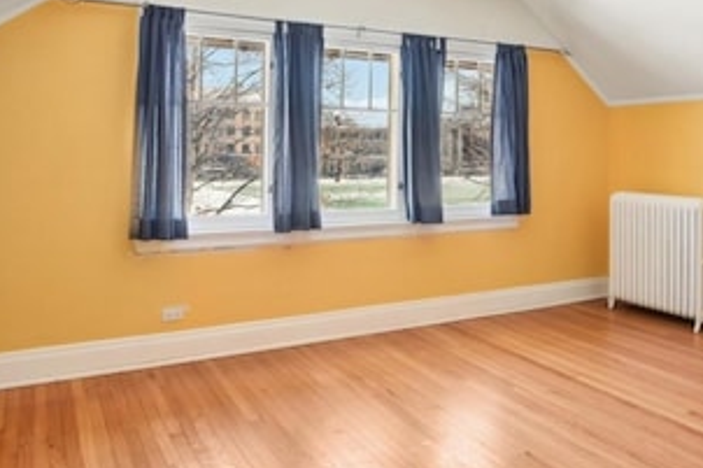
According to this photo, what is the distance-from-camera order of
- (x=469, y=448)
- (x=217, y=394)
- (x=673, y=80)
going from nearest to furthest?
(x=469, y=448)
(x=217, y=394)
(x=673, y=80)

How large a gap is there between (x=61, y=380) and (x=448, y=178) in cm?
273

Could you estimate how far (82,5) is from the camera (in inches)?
157

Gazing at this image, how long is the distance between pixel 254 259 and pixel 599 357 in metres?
2.26

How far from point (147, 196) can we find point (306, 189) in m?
0.90

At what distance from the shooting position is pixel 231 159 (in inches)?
175

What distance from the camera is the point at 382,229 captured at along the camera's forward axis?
476cm

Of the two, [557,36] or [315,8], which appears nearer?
[315,8]

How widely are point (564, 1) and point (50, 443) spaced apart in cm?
405

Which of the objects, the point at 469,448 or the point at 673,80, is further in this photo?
the point at 673,80

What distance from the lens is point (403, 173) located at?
4.77 meters

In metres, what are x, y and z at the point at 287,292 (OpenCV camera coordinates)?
(-0.37, 0.35, 4.56)

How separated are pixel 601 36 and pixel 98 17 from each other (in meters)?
3.38

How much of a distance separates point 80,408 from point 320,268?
154cm

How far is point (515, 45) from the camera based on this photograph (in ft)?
16.3

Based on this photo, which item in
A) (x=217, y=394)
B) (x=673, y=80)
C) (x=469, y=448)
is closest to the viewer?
(x=469, y=448)

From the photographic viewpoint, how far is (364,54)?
468 centimetres

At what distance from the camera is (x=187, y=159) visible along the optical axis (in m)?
4.26

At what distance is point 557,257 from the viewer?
5.41m

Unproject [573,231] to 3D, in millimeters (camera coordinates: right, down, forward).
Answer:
(1907, -17, 5457)

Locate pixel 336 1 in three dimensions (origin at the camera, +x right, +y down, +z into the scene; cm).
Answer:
(-9, -156, 441)

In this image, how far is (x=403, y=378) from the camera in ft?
12.8

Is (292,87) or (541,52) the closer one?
(292,87)
